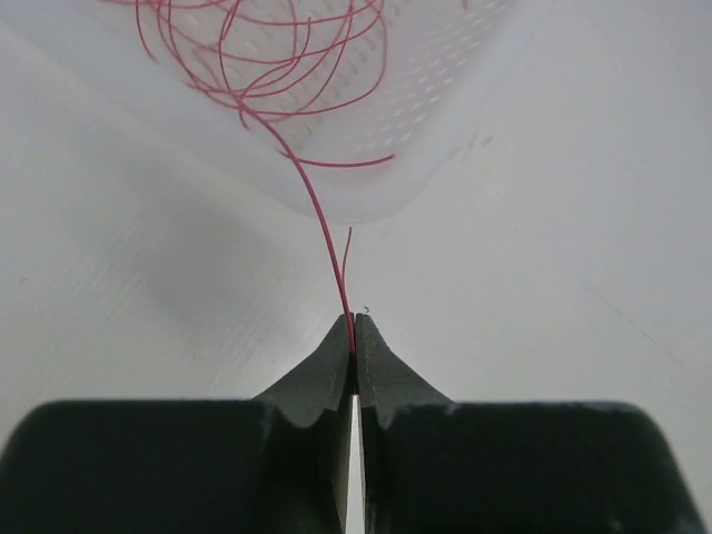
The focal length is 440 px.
quick check: the surface at 599,443 or the surface at 97,81 closer to cam?
[1] the surface at 599,443 [2] the surface at 97,81
1
quick check: the surface at 179,70 or the surface at 423,277 closer to cam?
[1] the surface at 423,277 [2] the surface at 179,70
2
quick check: the surface at 630,383 or the surface at 349,210 closer to cam?
[1] the surface at 630,383 [2] the surface at 349,210
2
Quick one: depth of the surface at 316,310?
[1] 257 millimeters [2] 134 millimeters
1
In three-dimensional space, how far apart are the surface at 423,277 and the surface at 630,383?
[1] 274 millimeters [2] 185 millimeters
2
